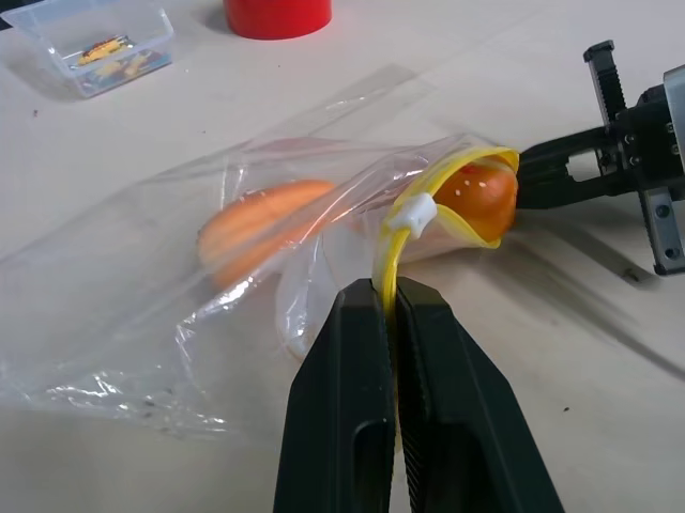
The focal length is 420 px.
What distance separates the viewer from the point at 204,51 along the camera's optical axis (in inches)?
15.43

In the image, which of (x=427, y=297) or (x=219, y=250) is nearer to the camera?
(x=427, y=297)

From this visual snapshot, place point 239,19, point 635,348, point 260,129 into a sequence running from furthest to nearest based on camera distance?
point 239,19 > point 260,129 > point 635,348

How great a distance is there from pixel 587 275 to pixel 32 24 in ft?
1.53

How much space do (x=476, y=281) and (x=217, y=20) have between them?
1.325ft

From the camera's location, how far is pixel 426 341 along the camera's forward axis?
69 millimetres

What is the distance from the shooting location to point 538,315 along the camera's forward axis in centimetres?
18.4

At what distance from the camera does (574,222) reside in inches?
8.57

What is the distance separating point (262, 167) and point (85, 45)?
0.27 m

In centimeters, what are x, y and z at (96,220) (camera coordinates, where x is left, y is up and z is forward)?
(14.0, 2.2, 24.0)

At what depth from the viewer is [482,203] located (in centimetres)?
16.8

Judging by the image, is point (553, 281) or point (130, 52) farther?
point (130, 52)

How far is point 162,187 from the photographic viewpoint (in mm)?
257

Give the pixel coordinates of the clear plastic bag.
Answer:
(161, 289)

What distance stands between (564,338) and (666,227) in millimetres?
64

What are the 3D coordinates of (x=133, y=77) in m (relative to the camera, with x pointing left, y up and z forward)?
(0.177, 0.156, 0.357)

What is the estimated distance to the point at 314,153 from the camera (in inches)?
10.68

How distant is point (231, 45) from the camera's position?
399mm
